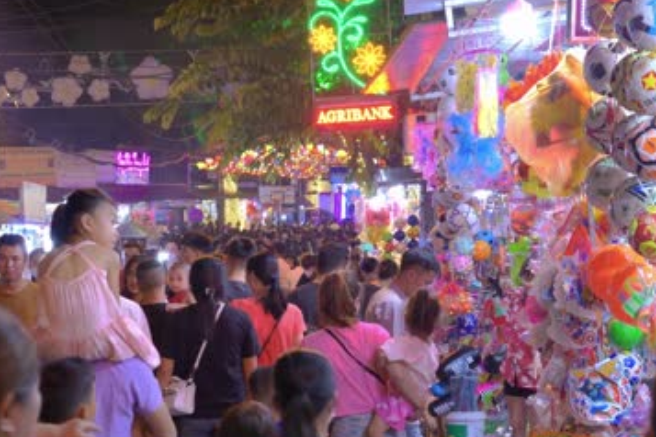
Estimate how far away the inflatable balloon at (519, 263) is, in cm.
858.6
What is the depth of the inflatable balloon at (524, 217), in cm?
860.2
